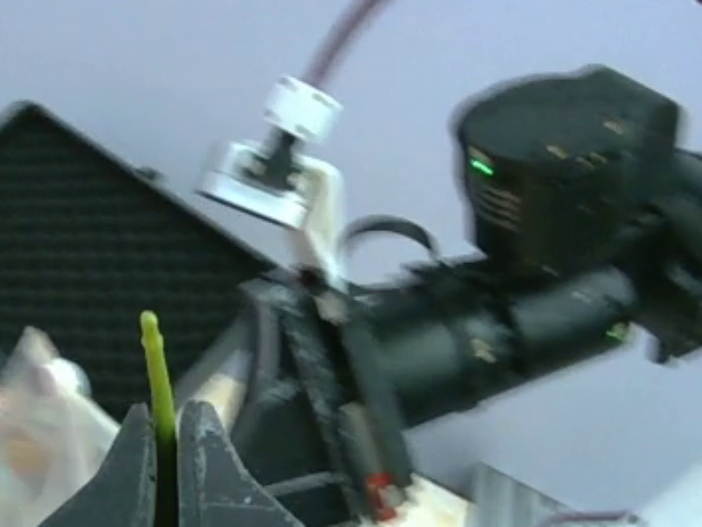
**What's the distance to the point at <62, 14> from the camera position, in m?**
0.840 m

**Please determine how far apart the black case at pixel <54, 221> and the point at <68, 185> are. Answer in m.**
0.040 m

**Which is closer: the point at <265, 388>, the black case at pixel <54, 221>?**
the point at <265, 388>

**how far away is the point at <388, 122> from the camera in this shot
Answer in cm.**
81.9 cm

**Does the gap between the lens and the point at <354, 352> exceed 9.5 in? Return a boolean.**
true

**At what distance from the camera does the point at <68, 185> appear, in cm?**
76.4 cm

